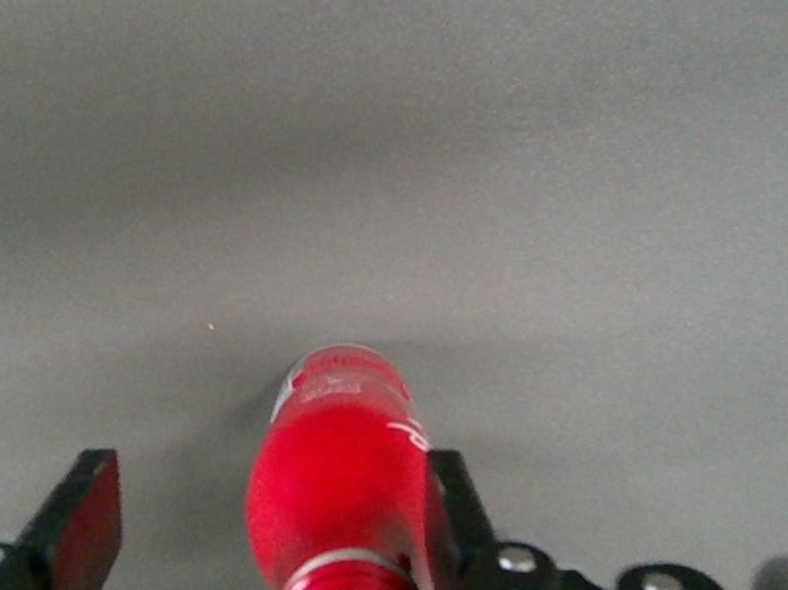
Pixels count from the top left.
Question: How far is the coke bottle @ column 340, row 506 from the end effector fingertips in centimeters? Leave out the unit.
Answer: 1.8

